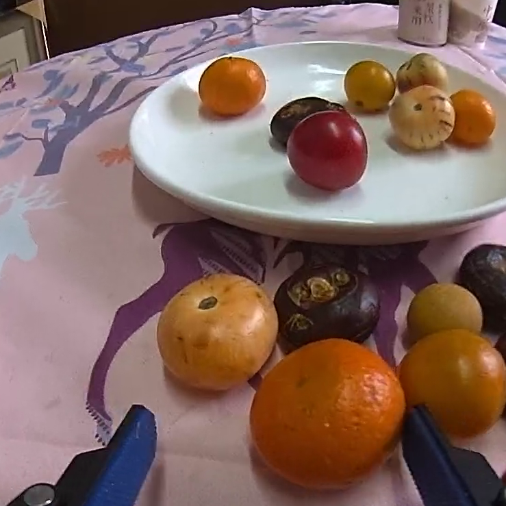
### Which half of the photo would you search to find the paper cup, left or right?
right

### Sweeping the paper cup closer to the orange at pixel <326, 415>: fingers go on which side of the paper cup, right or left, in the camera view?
right

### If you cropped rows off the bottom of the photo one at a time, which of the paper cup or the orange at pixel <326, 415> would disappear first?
the orange

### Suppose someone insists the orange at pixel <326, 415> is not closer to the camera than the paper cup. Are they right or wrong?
wrong

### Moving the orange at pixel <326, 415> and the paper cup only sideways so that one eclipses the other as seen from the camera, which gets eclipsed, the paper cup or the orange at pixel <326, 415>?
the paper cup

